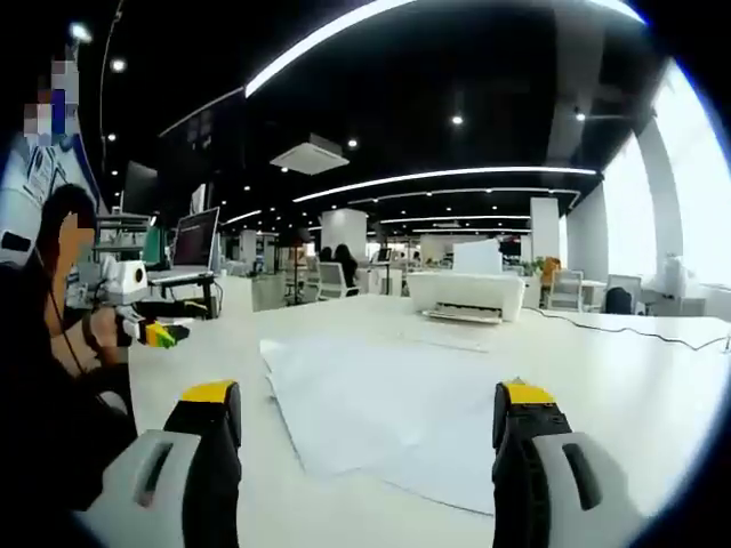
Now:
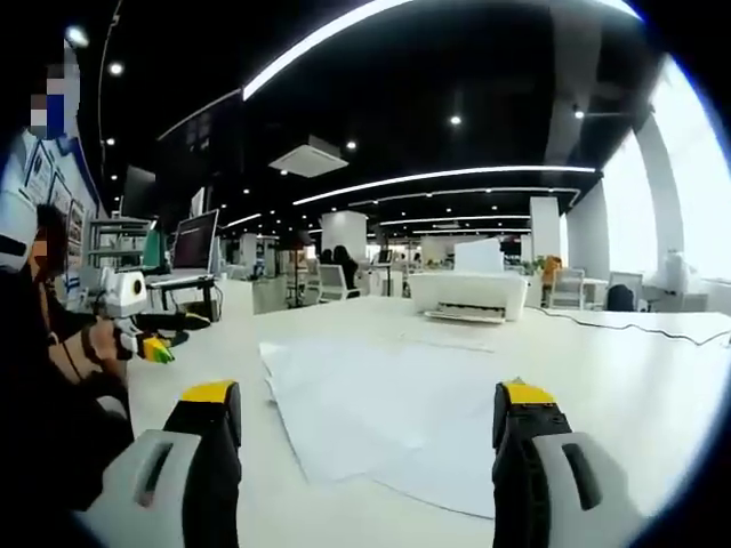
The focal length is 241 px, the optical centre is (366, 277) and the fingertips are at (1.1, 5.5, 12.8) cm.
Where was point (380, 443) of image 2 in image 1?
[379, 439]
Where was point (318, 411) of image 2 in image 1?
[317, 407]
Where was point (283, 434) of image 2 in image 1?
[283, 429]
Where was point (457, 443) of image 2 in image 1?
[455, 440]
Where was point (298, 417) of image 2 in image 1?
[298, 412]
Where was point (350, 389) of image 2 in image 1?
[348, 386]
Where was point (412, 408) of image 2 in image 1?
[411, 405]
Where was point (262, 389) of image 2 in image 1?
[262, 386]
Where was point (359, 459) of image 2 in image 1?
[358, 454]
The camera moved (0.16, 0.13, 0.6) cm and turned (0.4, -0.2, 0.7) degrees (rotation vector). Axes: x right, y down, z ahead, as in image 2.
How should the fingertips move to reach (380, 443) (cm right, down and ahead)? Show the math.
In image 1: (379, 439)
Lens distortion: too large to triangulate
Estimated depth ~ 20.4 cm
Right of the camera ~ 1.5 cm
Down from the camera ~ 17.1 cm
Offset = (right, down, depth) - fingertips = (1.5, 17.1, 20.4) - (1.1, 5.5, 12.8) = (0.4, 11.6, 7.6) cm
Is that point where the fingertips would close? no
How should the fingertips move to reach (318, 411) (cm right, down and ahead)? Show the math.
In image 1: (317, 407)
Lens distortion: too large to triangulate
Estimated depth ~ 26.3 cm
Right of the camera ~ -6.0 cm
Down from the camera ~ 16.7 cm
Offset = (right, down, depth) - fingertips = (-6.0, 16.7, 26.3) - (1.1, 5.5, 12.8) = (-7.1, 11.2, 13.5) cm
Is that point where the fingertips would close? no
